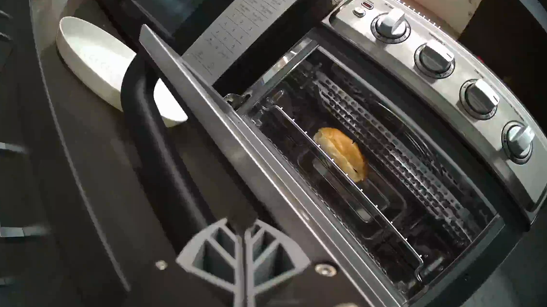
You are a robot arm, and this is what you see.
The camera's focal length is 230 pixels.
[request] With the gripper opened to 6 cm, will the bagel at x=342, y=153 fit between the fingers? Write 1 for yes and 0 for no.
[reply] 1
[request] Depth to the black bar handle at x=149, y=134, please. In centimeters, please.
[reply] 16.7 cm
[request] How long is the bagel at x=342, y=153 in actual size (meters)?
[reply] 0.097 m
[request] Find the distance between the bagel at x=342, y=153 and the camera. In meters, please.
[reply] 0.323 m
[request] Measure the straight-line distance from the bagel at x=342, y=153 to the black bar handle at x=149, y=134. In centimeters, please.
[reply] 26.1 cm
